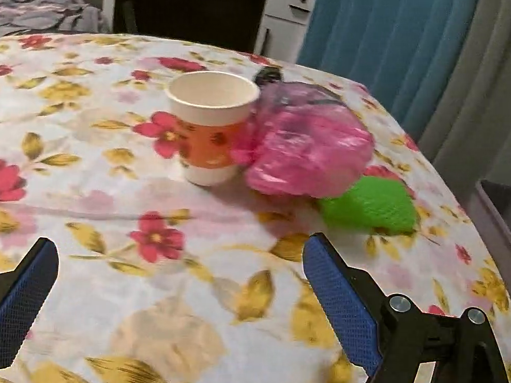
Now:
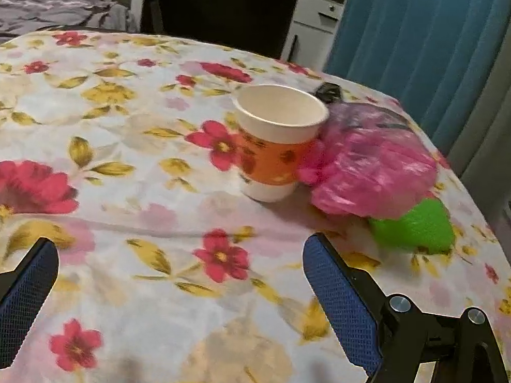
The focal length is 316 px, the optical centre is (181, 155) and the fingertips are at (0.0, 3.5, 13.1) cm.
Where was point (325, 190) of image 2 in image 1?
[256, 170]
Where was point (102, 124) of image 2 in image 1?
[55, 120]
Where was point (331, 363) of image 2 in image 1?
[267, 344]
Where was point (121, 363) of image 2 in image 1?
[54, 335]
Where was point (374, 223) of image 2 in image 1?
[323, 204]
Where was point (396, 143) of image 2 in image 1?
[328, 119]
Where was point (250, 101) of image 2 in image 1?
[180, 87]
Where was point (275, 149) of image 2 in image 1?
[204, 132]
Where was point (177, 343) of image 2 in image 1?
[106, 319]
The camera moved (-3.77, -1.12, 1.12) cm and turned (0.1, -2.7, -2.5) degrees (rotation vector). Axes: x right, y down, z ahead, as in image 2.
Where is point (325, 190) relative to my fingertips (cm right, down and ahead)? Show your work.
Match in image 1: (256, 170)
Lens distortion: too large to triangulate
Estimated depth ~ 20.1 cm
Right of the camera ~ 10.0 cm
Down from the camera ~ 2.4 cm
Offset = (right, down, depth) - fingertips = (10.0, 2.4, 20.1) - (0.0, 3.5, 13.1) = (10.0, -1.1, 7.0) cm
Is that point where the fingertips would close? no
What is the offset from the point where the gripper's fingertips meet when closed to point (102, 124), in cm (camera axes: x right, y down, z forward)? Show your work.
Match in image 1: (55, 120)
Lens distortion: too large to triangulate
Estimated depth ~ 31.0 cm
Right of the camera ~ -8.0 cm
Down from the camera ~ -3.1 cm
Offset = (right, down, depth) - fingertips = (-8.0, -3.1, 31.0) - (0.0, 3.5, 13.1) = (-8.0, -6.6, 17.9) cm
Is that point where the fingertips would close? no
